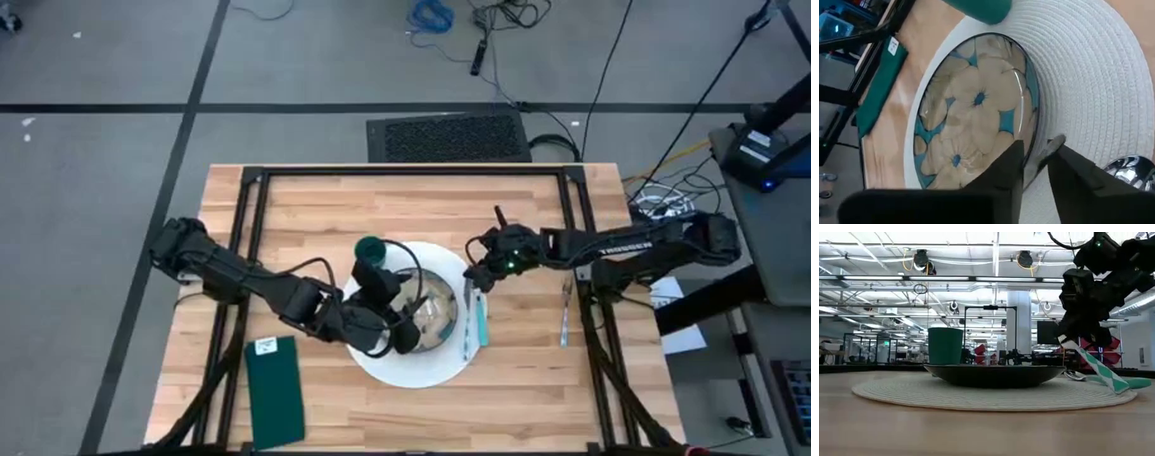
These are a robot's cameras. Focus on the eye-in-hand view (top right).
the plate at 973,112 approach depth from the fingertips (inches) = 5.6
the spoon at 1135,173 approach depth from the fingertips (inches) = 0.5
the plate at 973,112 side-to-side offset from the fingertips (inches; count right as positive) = -2.5
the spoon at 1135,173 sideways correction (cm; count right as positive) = 6.9
